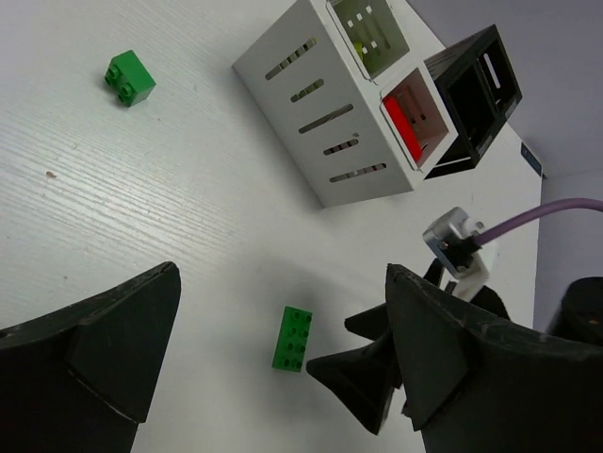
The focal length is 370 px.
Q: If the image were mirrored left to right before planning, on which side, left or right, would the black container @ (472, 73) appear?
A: left
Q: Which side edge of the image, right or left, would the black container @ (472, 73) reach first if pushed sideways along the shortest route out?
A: right
